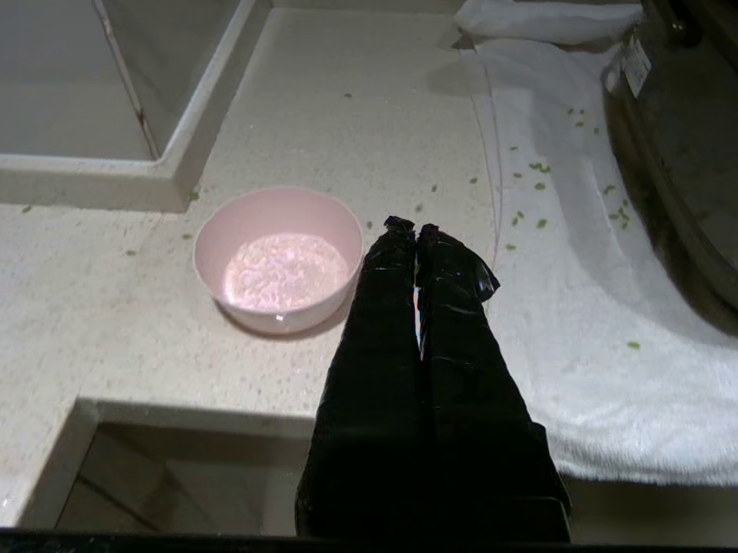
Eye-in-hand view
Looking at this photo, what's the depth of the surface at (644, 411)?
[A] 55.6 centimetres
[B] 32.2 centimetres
[B]
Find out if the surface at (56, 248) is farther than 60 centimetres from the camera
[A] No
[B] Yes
[A]
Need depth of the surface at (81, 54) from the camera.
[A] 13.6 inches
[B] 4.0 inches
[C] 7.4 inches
[A]
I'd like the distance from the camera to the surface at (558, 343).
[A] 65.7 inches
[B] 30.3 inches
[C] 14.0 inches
[C]
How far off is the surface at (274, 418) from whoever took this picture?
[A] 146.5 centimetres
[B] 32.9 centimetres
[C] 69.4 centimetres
[B]
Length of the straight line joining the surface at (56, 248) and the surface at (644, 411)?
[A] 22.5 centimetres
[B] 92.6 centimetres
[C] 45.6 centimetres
[C]
